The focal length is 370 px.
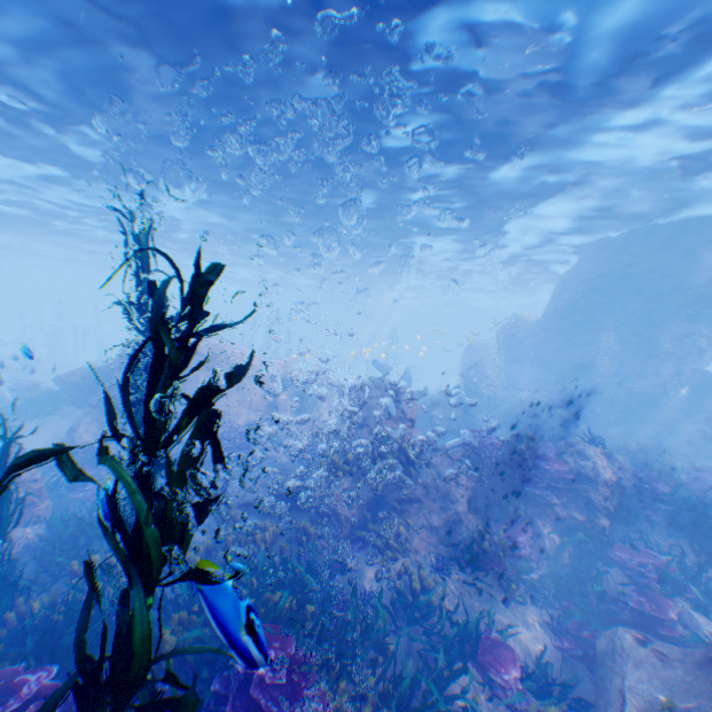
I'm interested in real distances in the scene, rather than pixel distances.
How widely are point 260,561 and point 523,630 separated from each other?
219 inches

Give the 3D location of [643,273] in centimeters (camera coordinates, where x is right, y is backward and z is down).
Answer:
(1530, -1944, -438)

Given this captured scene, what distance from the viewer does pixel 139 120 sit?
12607 millimetres

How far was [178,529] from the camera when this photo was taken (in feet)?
6.36

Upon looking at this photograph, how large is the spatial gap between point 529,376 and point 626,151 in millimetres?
15347

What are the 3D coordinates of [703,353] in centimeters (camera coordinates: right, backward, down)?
(1767, -1863, -11)

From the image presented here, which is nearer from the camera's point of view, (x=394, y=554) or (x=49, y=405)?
(x=394, y=554)

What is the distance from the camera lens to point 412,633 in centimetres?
729

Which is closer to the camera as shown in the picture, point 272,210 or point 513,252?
point 272,210

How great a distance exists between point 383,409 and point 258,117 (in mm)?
10259

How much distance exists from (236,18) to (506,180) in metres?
11.2

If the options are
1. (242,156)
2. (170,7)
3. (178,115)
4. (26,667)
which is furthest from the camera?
(242,156)

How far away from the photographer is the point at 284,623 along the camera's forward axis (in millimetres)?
6181

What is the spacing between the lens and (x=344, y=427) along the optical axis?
10970 mm

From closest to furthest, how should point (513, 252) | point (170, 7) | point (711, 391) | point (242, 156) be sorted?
point (170, 7) < point (242, 156) < point (711, 391) < point (513, 252)

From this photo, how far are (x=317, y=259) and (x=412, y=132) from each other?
71.2 feet

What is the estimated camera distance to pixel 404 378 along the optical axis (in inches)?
985

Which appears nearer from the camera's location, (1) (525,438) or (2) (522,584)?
(2) (522,584)

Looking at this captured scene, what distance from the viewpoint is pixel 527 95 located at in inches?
393

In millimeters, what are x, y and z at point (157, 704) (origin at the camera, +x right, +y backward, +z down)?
(-1205, -2247, 2117)

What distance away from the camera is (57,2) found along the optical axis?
8115 millimetres

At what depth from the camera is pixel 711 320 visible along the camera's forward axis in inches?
725

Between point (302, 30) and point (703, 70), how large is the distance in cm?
957
